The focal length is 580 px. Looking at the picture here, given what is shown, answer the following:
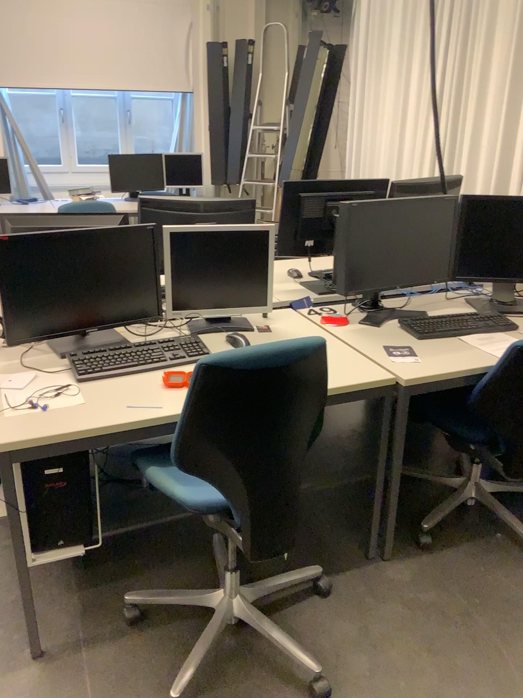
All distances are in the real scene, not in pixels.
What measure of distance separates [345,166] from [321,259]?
198cm

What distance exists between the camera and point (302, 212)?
279 centimetres

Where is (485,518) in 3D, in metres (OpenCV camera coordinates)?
(0.90, 0.71, 2.33)

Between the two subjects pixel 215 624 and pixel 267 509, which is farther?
pixel 215 624

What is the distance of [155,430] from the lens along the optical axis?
165cm

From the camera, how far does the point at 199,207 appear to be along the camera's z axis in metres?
2.78

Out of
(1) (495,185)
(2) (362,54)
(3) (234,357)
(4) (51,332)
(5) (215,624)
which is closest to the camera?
(3) (234,357)

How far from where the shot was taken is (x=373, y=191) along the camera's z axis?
9.37ft

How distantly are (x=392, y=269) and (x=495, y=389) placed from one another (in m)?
0.67

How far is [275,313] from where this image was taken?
247 centimetres

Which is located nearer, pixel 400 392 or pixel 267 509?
pixel 267 509

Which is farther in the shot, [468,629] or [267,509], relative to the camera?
[468,629]

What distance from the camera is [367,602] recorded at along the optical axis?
76.1 inches

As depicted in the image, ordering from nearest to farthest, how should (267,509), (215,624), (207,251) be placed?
(267,509)
(215,624)
(207,251)

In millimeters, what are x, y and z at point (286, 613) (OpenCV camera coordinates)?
(83, 881, 1880)

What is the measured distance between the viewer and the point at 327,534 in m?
2.24

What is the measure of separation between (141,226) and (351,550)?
1424mm

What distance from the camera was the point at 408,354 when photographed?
206cm

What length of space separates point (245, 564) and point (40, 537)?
26.7 inches

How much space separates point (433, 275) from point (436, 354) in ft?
1.85

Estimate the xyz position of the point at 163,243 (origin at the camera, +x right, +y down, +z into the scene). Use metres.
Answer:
(-0.35, -0.36, 2.12)

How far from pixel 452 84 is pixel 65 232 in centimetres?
258

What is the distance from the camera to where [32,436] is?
1.50 metres
